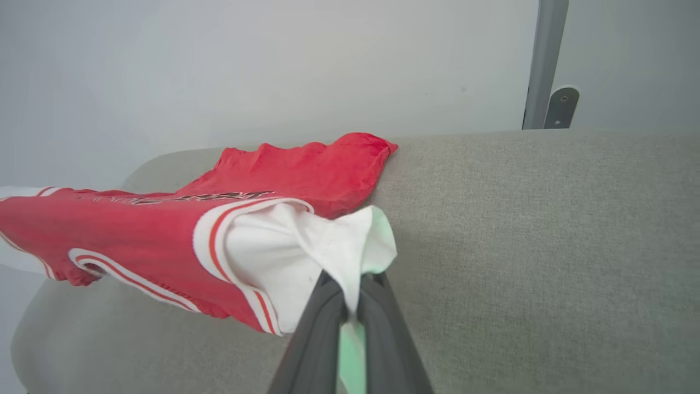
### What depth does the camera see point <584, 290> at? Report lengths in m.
Approximately 0.200 metres.

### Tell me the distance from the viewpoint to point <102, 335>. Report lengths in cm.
Approximately 32.1 centimetres.

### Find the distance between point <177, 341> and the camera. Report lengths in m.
Approximately 0.279 metres.

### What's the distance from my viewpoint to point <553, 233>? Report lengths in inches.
Approximately 9.1 inches.

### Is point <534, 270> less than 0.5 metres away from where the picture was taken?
Yes.

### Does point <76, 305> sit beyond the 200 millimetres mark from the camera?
Yes.

